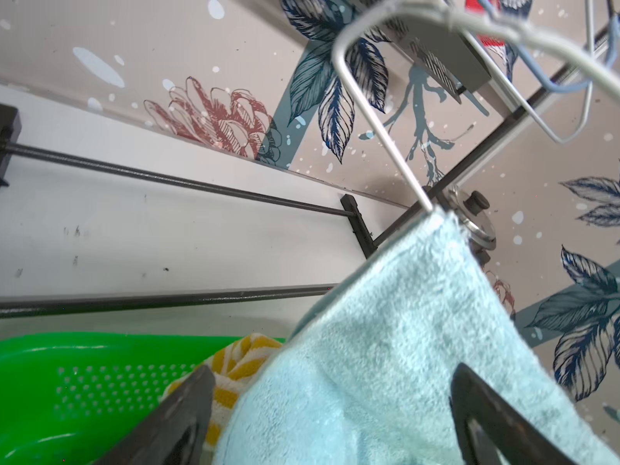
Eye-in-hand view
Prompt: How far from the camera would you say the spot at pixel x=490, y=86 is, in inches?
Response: 23.8 inches

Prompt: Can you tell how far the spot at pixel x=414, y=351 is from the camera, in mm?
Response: 122 millimeters

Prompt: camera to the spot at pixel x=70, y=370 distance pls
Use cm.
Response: 18.9 centimeters

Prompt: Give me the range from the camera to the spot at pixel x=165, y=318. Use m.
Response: 0.312 meters

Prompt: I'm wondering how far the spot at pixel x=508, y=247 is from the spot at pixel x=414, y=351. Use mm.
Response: 800 millimeters

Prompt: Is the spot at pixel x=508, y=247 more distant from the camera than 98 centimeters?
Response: no

